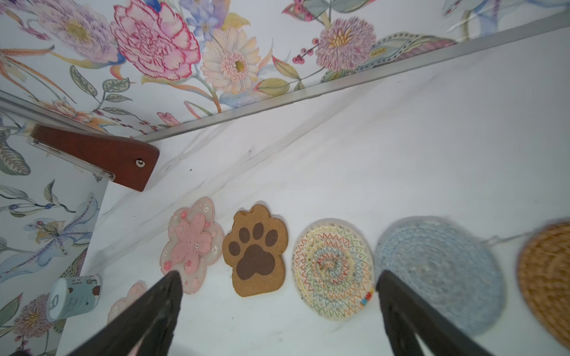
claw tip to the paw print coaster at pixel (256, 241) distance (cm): 22.7
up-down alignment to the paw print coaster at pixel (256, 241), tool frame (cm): 14.9 down
